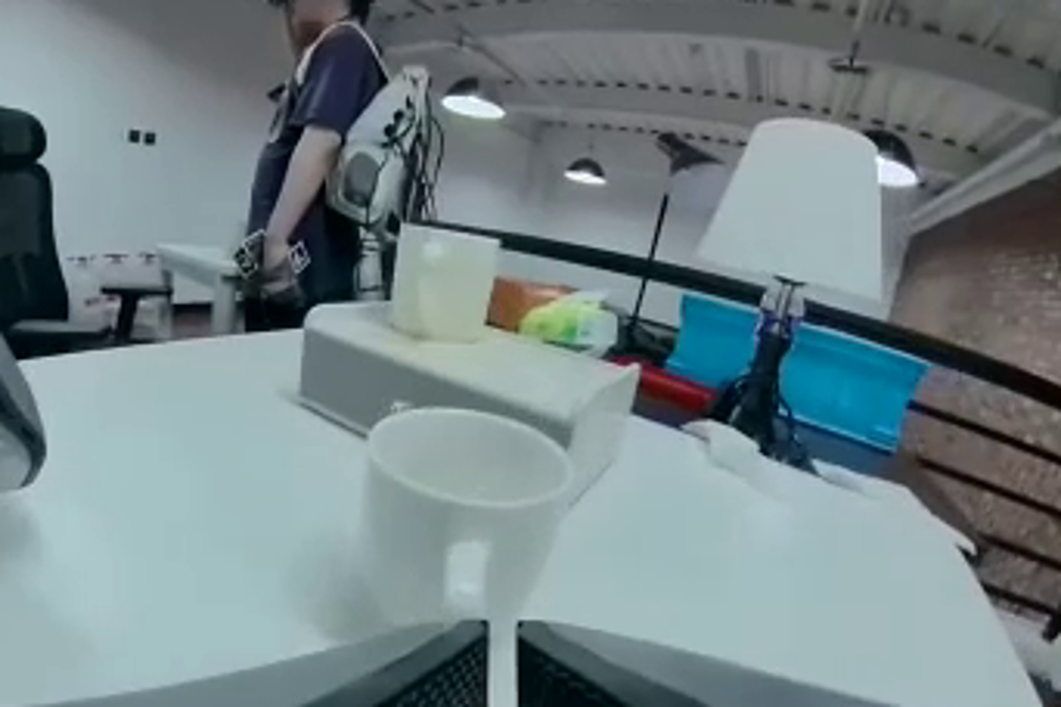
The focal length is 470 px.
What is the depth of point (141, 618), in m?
0.15
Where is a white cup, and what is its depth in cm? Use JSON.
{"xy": [466, 510], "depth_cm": 14.2}
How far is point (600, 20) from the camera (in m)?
3.00
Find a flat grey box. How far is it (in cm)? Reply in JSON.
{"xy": [488, 379], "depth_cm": 29.6}
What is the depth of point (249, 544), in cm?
21.3
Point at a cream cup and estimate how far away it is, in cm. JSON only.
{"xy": [438, 280], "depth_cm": 35.7}
